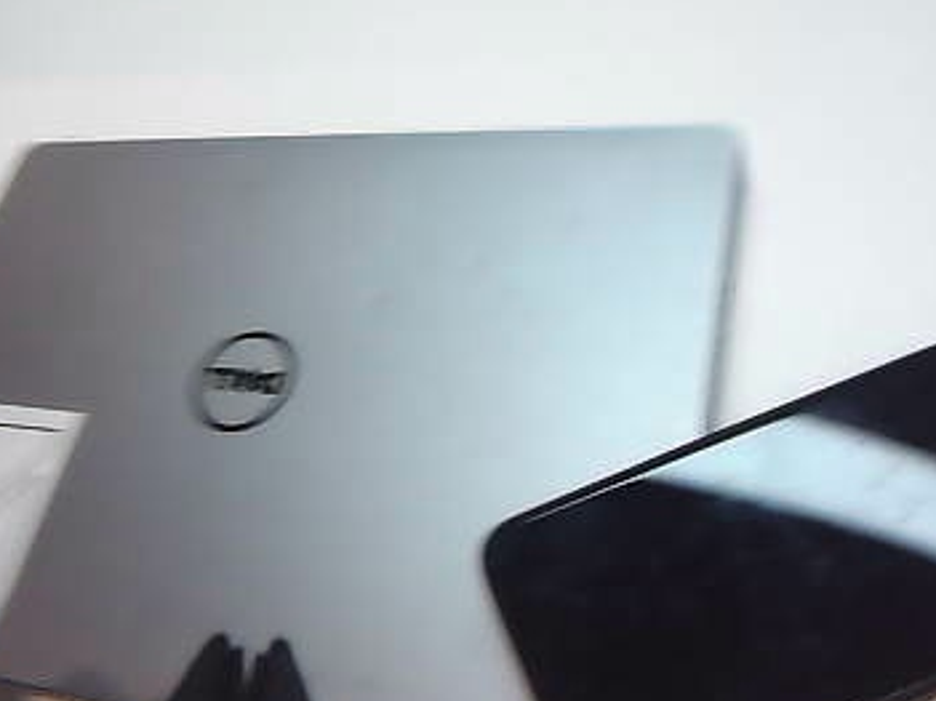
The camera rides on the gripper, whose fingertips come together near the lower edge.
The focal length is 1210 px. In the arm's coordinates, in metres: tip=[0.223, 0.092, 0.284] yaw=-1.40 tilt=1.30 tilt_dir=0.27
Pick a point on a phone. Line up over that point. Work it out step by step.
Phone: pixel (820, 558)
Spot straight below the gripper: below the picture
Offset right in the picture ≈ 0.048 m
Offset up in the picture ≈ 0.115 m
Picture right, in the arm's axes = (cos(yaw), sin(yaw)) = (cos(-1.40), sin(-1.40)) = (0.170, -0.985)
Picture up, in the arm's axes = (-sin(yaw), cos(yaw)) = (0.985, 0.170)
Move = offset right × picture right + offset up × picture up = 0.048 × (0.170, -0.985) + 0.115 × (0.985, 0.170) = (0.121, -0.028) m
Goal = tip + move = (0.223, 0.092) + (0.121, -0.028) = (0.344, 0.064) m
Distance to move = √(0.121² + (-0.028)²) = 0.124 m
Already lined up (within 0.02 m)? 0.124 ≥ 0.02, so no
